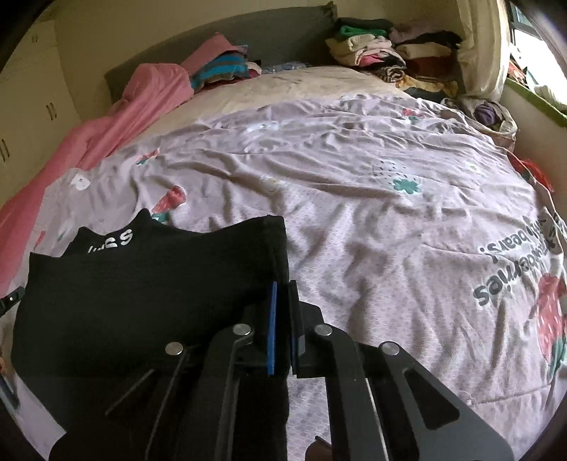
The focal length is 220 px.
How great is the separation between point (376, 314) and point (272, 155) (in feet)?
0.785

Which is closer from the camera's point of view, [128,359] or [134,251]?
[128,359]

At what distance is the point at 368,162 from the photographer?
250 mm

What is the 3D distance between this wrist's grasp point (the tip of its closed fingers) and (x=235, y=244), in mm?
51

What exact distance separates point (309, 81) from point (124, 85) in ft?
5.837

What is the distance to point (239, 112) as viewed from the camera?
45.4 centimetres

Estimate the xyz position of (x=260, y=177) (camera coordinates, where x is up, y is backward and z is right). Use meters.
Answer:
(0.064, -0.246, -0.024)

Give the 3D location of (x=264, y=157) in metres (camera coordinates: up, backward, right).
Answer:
(0.104, -0.287, -0.024)

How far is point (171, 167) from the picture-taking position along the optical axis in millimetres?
329

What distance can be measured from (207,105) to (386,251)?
0.924 m

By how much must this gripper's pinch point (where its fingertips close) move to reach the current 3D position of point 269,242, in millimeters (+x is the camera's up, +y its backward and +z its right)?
(30, -16, -9)

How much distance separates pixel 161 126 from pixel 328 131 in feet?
2.392

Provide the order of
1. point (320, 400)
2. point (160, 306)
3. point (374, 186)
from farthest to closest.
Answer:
point (374, 186), point (160, 306), point (320, 400)

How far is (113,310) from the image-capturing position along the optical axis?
5.13 inches

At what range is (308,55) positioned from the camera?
1.304 metres

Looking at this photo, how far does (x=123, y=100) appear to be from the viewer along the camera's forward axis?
85.8 centimetres

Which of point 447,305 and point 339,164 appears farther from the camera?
point 339,164

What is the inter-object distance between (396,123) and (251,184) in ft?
0.951

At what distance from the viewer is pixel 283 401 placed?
87 millimetres

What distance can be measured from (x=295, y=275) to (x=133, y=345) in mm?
133

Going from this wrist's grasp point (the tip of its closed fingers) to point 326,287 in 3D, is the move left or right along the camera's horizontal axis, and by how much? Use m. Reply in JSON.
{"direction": "right", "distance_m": 0.031}

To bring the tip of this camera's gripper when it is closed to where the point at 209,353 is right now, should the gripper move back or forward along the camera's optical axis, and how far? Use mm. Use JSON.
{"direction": "back", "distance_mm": 70}

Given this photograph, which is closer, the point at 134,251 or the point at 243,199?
the point at 134,251

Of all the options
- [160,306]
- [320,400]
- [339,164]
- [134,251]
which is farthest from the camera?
[339,164]

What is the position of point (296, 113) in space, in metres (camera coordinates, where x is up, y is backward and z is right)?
(0.241, -0.393, 0.030)

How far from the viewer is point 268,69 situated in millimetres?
1288

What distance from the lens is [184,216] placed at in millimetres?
231
